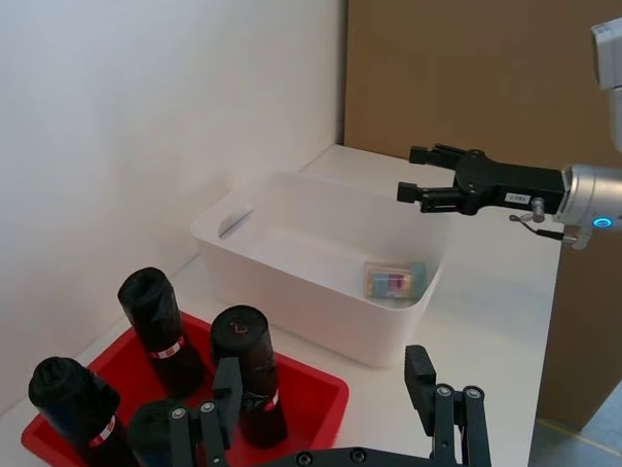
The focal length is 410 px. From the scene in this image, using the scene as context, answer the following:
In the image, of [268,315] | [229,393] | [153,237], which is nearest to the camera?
[229,393]

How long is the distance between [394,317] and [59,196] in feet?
1.204

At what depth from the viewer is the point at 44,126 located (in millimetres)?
388

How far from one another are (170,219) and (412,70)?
1.805 feet

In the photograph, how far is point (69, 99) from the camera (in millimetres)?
402

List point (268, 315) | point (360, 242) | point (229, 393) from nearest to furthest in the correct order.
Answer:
point (229, 393)
point (268, 315)
point (360, 242)

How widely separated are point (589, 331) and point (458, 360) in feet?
1.947

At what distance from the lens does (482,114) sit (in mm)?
769

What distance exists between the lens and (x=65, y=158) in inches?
16.34

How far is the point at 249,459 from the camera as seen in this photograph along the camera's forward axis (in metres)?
0.386

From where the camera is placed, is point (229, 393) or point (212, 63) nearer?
point (229, 393)

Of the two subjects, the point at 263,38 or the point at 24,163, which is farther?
the point at 263,38

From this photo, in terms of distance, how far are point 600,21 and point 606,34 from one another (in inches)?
17.17

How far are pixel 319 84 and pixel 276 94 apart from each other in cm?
16.0

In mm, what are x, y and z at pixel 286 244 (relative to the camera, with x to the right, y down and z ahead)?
(-40, 17, 657)

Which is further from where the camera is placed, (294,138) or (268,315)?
(294,138)

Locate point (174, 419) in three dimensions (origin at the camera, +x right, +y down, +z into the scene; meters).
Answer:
(-0.051, 0.069, 0.150)

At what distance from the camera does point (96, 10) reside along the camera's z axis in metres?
0.402

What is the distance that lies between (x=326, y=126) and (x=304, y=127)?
10.0cm

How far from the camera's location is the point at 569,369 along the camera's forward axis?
0.951 m

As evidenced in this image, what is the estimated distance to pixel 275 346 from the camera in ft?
1.633

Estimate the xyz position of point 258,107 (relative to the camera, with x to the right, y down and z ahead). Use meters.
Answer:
(-0.088, -0.212, 0.679)

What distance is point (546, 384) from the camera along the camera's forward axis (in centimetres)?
100.2
